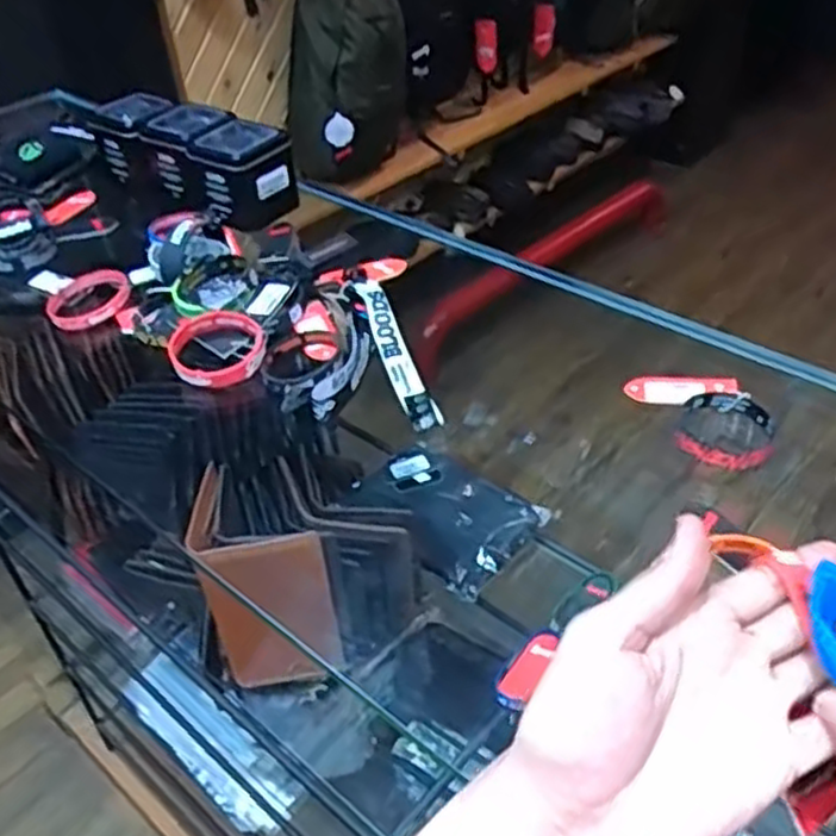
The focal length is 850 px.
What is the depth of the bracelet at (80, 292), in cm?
74.0
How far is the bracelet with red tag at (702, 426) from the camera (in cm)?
57.4
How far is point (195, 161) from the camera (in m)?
0.849
